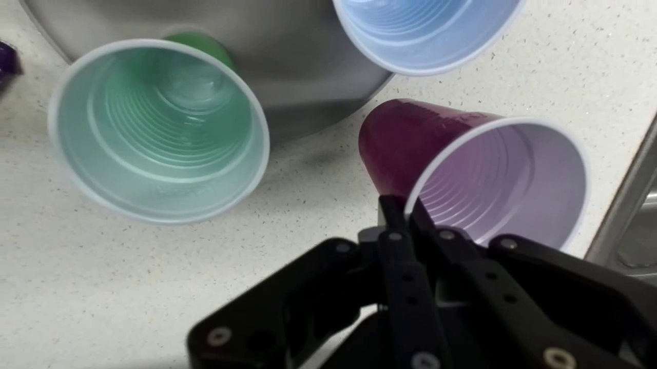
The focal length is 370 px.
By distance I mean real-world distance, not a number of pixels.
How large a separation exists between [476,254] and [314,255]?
0.163 ft

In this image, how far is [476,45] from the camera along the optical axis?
0.582ft

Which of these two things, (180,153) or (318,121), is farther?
(318,121)

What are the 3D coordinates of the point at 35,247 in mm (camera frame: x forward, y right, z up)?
(331, -262, -60)

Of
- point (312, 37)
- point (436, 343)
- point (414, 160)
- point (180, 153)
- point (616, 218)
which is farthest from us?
point (616, 218)

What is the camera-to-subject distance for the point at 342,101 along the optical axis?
294 millimetres

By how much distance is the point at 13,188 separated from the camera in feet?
0.980

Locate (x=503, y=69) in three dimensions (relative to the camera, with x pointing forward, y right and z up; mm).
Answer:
(315, 144, 93)

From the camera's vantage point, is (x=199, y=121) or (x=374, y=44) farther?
(x=199, y=121)

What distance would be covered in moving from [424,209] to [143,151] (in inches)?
6.50

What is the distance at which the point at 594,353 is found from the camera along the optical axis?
0.232 feet

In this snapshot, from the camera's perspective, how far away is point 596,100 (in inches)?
13.65

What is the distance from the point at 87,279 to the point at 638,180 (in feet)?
1.901

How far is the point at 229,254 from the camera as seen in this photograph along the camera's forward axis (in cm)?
37.2

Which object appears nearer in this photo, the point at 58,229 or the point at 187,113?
the point at 187,113

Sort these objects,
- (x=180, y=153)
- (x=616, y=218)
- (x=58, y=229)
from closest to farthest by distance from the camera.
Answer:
(x=180, y=153)
(x=58, y=229)
(x=616, y=218)

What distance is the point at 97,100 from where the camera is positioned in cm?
18.7

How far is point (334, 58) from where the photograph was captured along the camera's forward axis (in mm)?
280

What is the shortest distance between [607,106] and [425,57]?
0.272 m

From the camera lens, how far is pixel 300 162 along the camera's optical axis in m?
0.330

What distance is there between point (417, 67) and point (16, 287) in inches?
16.04

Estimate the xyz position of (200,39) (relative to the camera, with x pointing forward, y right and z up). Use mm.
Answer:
(254, -89, 96)

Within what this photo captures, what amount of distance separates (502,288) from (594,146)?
0.367m
